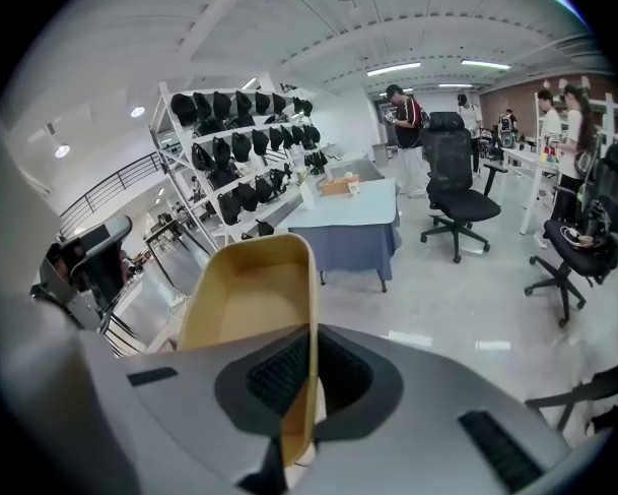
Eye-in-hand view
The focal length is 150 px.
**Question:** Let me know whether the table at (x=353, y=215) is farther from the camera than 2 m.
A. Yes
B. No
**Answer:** B

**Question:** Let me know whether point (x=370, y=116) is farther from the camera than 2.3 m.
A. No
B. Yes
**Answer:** B

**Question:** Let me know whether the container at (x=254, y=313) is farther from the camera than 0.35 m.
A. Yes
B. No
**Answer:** B

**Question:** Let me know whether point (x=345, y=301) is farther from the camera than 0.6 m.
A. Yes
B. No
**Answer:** A

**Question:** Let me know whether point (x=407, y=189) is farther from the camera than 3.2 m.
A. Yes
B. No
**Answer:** B

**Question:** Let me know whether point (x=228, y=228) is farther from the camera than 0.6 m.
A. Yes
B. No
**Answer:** A

